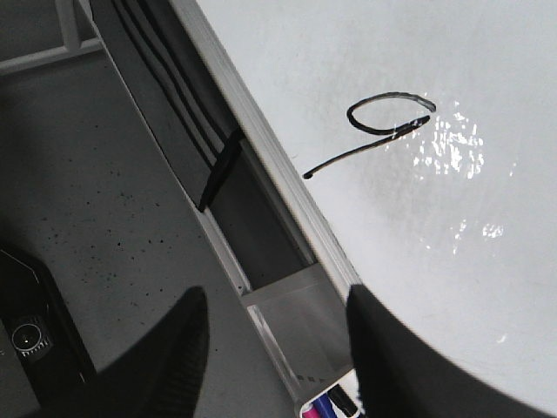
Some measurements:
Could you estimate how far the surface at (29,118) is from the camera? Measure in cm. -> 108.4 centimeters
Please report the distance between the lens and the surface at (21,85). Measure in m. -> 1.102 meters
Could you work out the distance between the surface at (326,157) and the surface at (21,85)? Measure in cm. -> 109.3 centimeters
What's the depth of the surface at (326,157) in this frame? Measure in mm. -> 304 millimeters
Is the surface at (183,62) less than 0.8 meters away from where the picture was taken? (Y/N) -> Y
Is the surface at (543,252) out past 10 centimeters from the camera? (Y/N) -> Y
